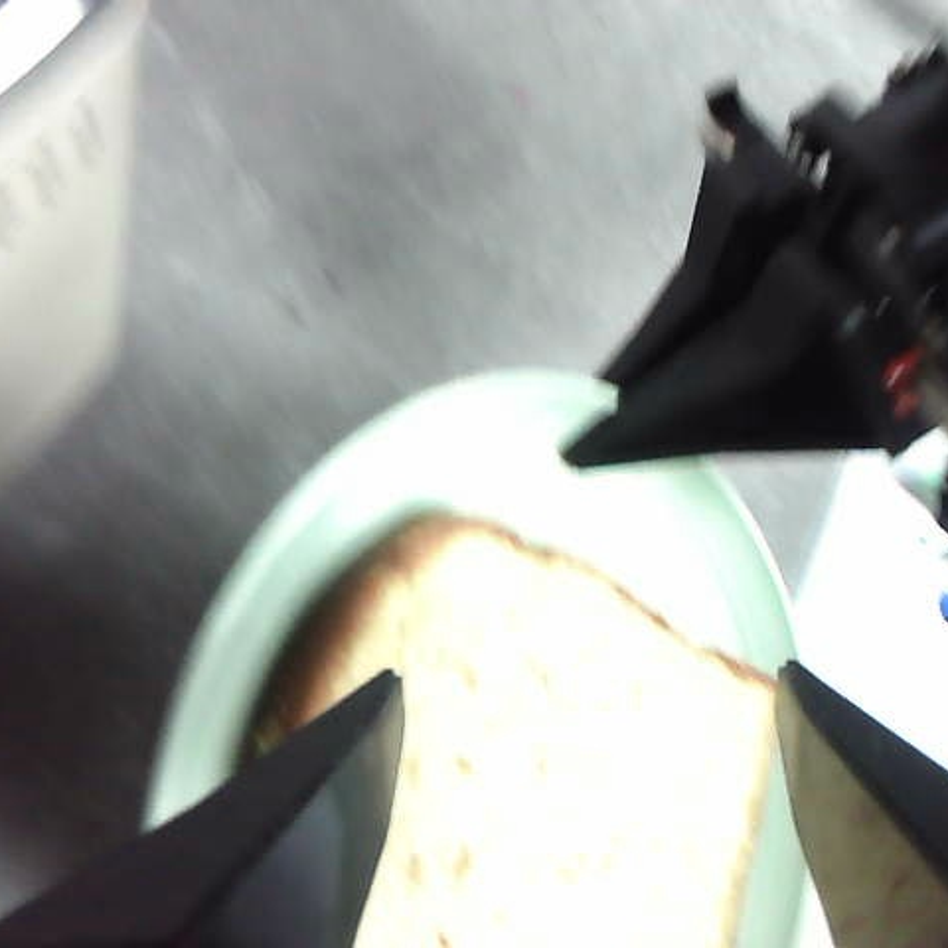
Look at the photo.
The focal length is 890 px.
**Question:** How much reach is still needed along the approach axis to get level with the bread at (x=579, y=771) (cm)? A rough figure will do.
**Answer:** 6

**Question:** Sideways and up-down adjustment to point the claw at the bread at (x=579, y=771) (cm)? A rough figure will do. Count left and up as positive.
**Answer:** [0, -6]

